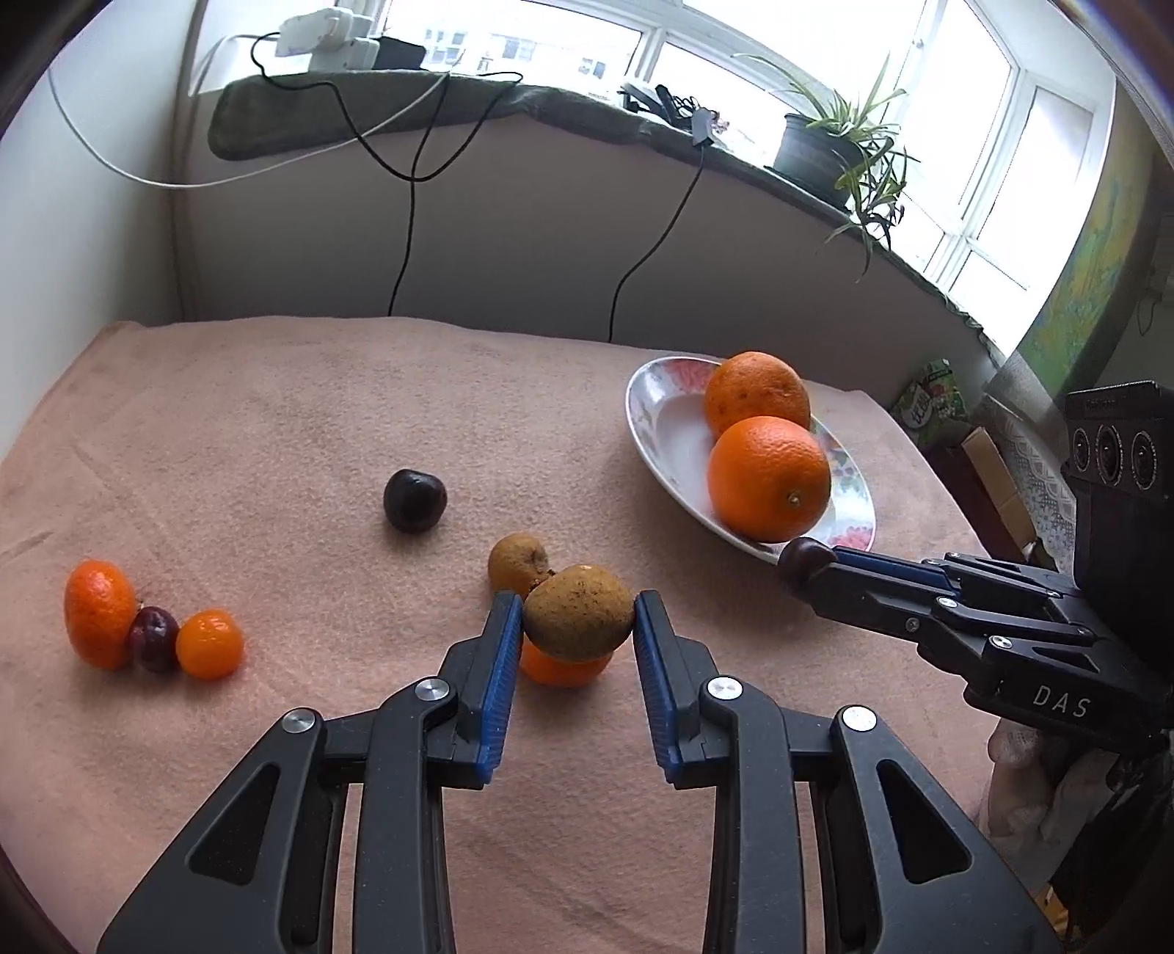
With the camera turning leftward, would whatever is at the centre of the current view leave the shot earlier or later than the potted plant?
later

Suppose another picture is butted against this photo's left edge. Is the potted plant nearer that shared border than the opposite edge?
no

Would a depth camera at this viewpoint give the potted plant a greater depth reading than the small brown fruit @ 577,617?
yes

